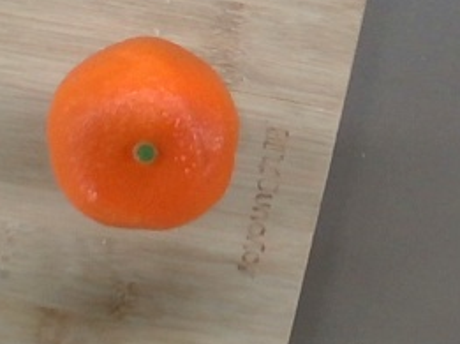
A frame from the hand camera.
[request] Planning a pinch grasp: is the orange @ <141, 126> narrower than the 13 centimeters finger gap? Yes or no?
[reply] yes
